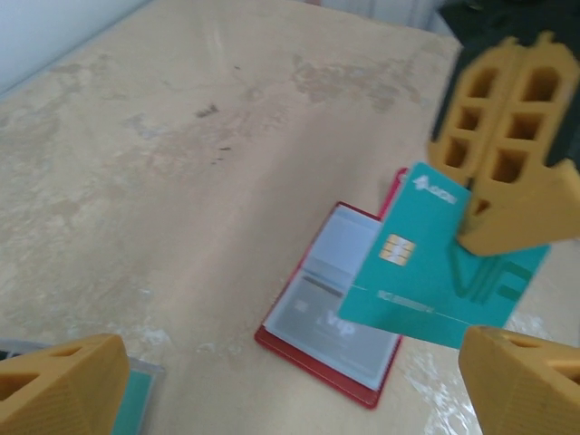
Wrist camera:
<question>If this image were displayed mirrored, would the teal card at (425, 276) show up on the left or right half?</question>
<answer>left</answer>
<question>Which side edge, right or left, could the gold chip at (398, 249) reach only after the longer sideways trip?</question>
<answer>left</answer>
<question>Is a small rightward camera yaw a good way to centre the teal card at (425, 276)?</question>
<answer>yes</answer>
